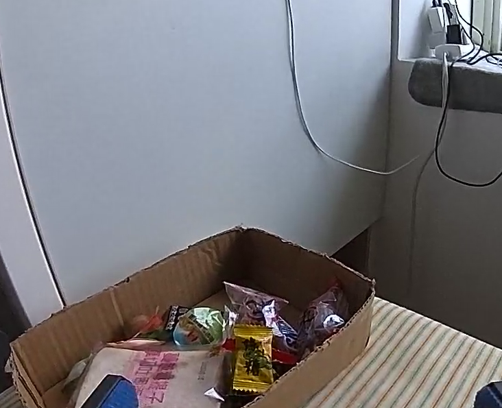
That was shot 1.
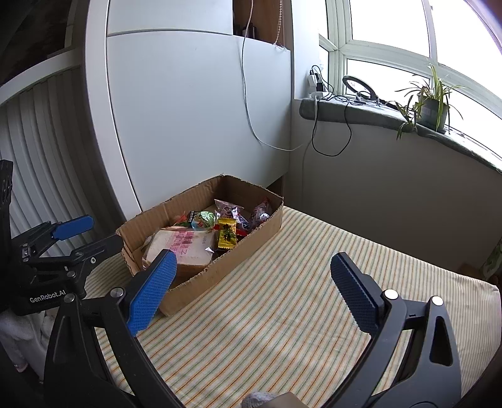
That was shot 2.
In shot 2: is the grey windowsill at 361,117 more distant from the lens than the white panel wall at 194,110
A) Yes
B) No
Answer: A) Yes
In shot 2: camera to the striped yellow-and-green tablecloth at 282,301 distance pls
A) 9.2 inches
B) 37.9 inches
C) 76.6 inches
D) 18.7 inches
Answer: A) 9.2 inches
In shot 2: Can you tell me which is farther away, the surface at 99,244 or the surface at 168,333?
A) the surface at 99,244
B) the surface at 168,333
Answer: B) the surface at 168,333
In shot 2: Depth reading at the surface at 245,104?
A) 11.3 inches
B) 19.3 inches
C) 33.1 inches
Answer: B) 19.3 inches
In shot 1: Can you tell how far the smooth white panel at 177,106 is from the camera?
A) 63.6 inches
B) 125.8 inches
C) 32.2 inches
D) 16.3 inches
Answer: D) 16.3 inches
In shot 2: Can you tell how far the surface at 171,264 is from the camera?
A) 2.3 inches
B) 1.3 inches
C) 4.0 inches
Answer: C) 4.0 inches
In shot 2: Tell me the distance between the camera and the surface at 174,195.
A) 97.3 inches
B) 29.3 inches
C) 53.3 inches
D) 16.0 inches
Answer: D) 16.0 inches
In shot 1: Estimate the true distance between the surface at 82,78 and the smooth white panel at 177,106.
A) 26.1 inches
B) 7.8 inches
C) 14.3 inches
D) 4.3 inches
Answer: D) 4.3 inches
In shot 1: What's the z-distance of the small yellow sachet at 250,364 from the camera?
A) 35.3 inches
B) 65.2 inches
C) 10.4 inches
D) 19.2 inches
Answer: C) 10.4 inches
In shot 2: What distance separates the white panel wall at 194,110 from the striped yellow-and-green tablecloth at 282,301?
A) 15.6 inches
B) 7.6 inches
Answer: A) 15.6 inches
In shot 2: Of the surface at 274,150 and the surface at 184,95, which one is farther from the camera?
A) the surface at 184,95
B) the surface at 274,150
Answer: B) the surface at 274,150
